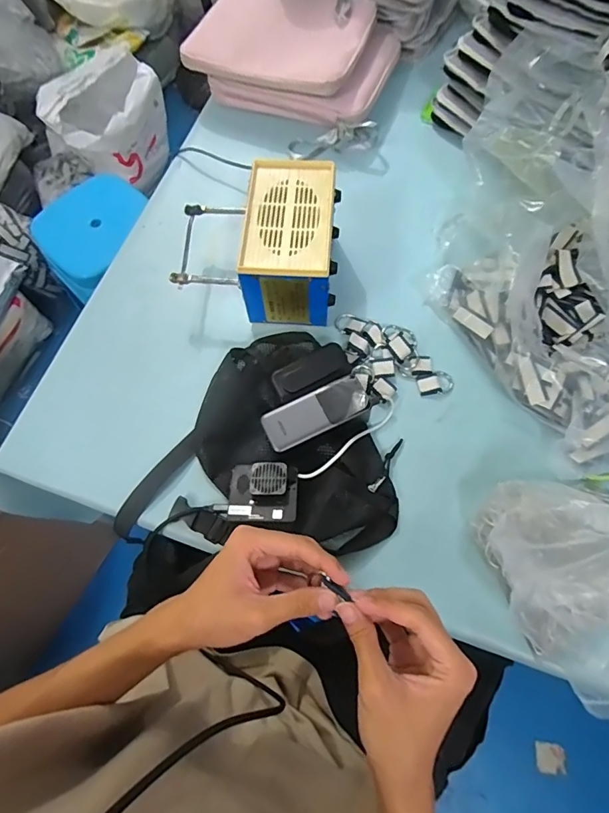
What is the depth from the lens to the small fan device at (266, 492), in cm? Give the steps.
Opposite edges: (229, 493), (297, 493)
Actual size across the view ≈ 7.8 cm
Apparent size = 297 - 229 = 68 px
Focal length ≈ 450 px
Distance from the camera = focal length · actual size / apparent size = 450 · 7.8 / 68 = 51.6 cm
